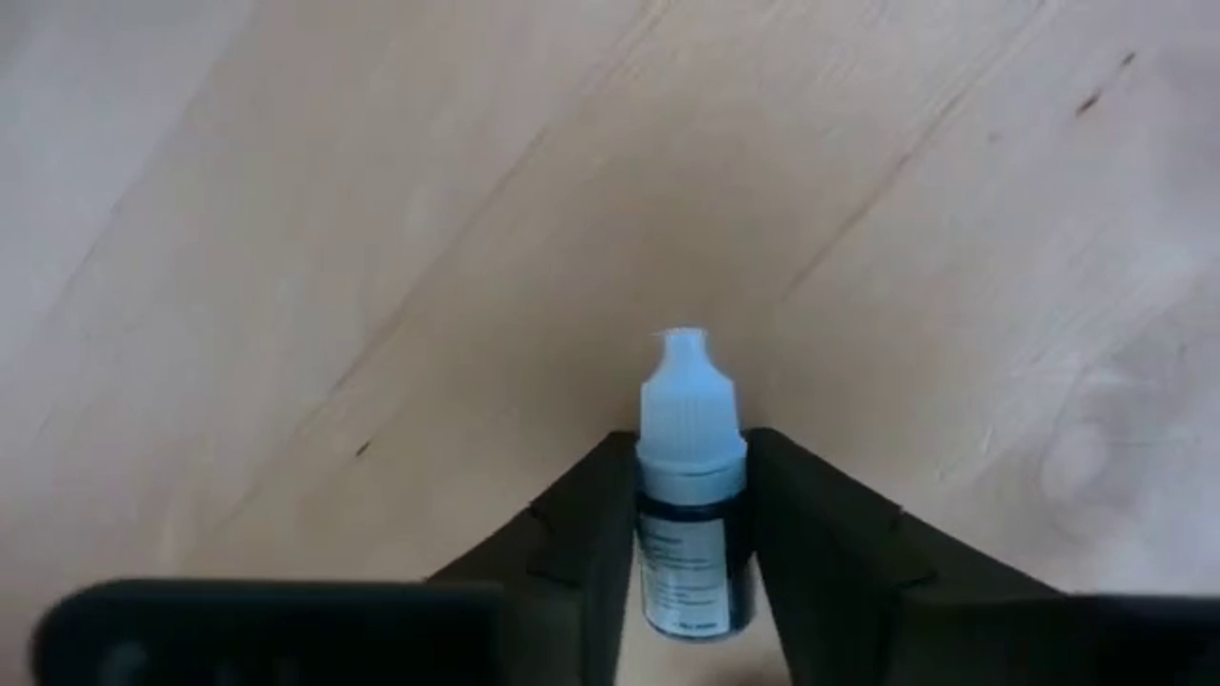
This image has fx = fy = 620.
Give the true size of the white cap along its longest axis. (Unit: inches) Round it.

Probably 1 inch.

